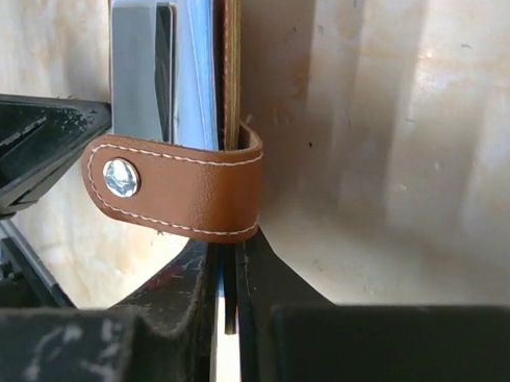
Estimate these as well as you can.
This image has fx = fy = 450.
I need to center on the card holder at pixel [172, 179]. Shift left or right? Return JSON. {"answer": "left"}
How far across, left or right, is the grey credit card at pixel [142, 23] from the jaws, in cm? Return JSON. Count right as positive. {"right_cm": -2.7}
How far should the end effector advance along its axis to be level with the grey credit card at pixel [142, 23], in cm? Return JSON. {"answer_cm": 4.0}
